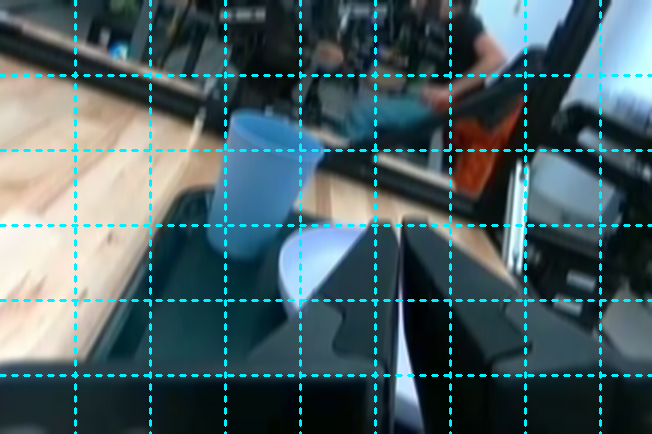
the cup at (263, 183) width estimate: 6.6 cm.
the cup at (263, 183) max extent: 12.5 cm.
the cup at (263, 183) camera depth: 46.3 cm.
